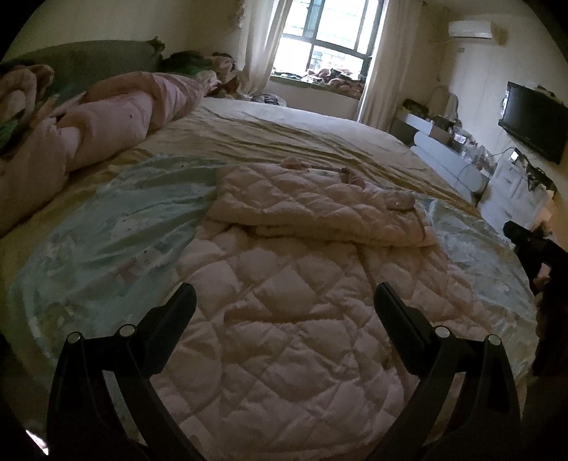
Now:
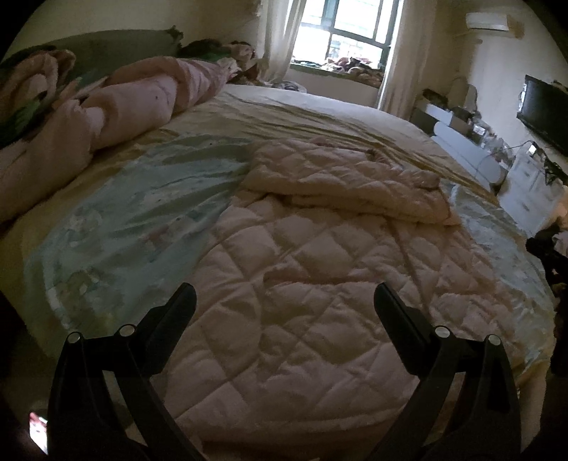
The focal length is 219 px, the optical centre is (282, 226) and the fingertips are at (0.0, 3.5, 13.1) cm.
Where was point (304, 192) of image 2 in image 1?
[269, 222]
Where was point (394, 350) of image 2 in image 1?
[355, 387]
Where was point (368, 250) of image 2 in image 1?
[334, 283]
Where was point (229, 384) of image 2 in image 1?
[195, 417]
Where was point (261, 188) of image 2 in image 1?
[226, 219]
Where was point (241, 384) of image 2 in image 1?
[205, 418]
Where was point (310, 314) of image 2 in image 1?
[268, 354]
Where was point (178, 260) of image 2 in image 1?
[145, 296]
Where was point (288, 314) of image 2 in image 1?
[247, 354]
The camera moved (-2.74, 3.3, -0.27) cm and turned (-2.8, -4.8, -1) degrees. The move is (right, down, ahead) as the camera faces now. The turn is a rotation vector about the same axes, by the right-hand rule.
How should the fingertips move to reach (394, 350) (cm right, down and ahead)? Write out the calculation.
In image 1: (355, 387)
Lens distortion: too large to triangulate
Depth ≈ 17.5 cm
Right of the camera ≈ 11.4 cm
Down from the camera ≈ 12.7 cm
Offset = (right, down, depth) − fingertips = (11.4, 12.7, 17.5) − (0.0, 3.5, 13.1) = (11.4, 9.2, 4.4) cm
Between the fingers? no
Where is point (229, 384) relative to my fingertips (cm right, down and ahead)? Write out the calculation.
In image 1: (195, 417)
Lens distortion: too large to triangulate
Depth ≈ 15.1 cm
Right of the camera ≈ -4.6 cm
Down from the camera ≈ 13.9 cm
Offset = (right, down, depth) − fingertips = (-4.6, 13.9, 15.1) − (0.0, 3.5, 13.1) = (-4.6, 10.4, 2.0) cm
Between the fingers? no
